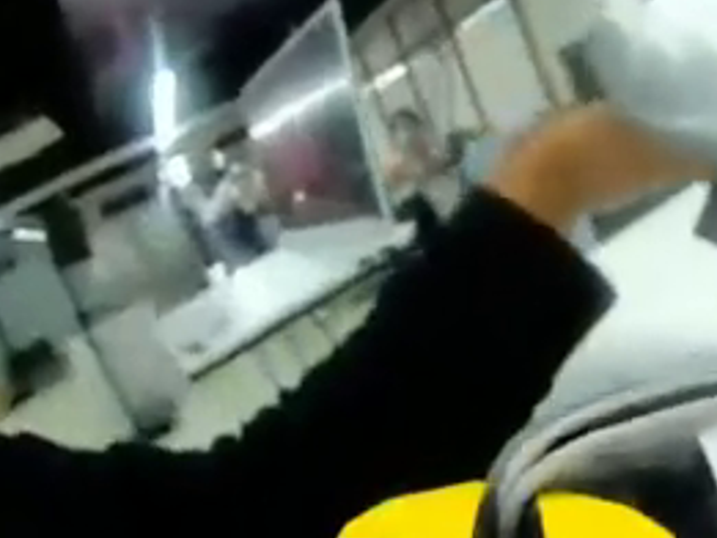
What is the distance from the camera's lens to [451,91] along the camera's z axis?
5477 mm

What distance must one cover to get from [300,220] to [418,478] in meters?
0.542

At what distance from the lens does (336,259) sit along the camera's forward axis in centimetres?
63.6

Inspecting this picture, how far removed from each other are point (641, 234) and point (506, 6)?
13.926ft

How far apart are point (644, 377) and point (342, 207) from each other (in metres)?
0.402

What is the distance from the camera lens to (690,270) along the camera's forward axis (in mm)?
552

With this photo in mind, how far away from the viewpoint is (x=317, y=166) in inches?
28.44

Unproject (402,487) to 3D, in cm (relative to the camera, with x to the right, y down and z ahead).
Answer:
(2.2, 13.2, 33.5)

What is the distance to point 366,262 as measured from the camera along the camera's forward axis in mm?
605

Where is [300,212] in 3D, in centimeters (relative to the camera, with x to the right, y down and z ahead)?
(-8.2, -7.8, 82.1)

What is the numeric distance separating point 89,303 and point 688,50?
442.5 cm

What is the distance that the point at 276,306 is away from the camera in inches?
22.27

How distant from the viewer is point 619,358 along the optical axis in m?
0.446

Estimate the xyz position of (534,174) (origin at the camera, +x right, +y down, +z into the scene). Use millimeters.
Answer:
(100, -54, 320)

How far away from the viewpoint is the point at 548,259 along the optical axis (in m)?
0.313

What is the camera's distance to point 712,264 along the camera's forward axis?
539 millimetres

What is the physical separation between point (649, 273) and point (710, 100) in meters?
0.422
